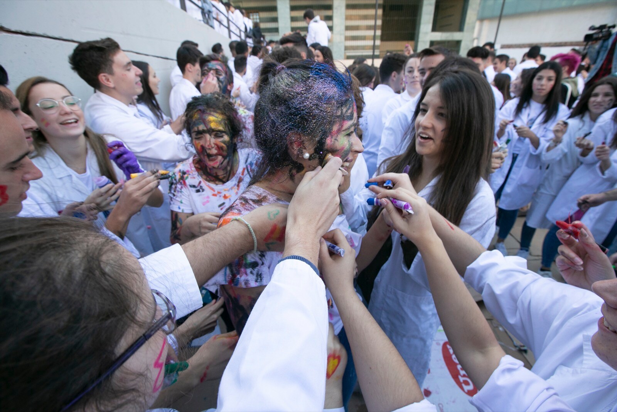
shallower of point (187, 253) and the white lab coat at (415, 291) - point (187, 253)
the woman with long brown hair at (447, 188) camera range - 87.9 cm
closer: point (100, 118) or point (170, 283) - point (170, 283)
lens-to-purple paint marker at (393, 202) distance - 69.3 cm
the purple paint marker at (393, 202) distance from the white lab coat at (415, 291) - 33.3 cm
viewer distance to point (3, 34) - 101.8 cm
